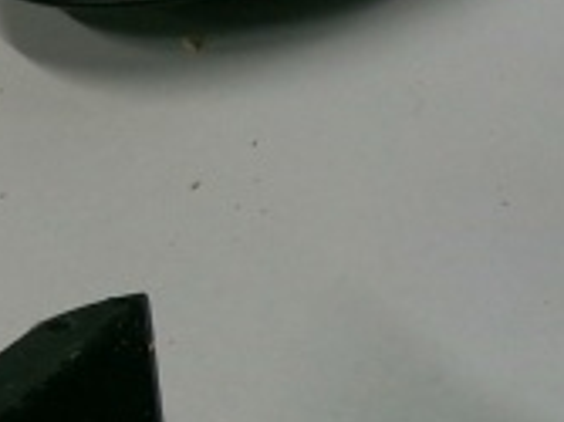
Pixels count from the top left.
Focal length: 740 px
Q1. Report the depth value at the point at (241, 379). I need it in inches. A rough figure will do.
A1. Somewhere near 6 inches.

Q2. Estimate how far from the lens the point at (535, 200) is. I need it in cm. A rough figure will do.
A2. Roughly 14 centimeters from the viewpoint.

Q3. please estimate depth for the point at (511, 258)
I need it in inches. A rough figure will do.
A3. I'd estimate 5 inches.

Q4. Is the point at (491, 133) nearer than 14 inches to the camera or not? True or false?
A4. True.

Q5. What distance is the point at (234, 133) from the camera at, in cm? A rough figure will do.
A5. Looks like 19 centimeters.

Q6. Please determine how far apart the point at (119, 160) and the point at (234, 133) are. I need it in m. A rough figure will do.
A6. Estimated: 0.03 meters.

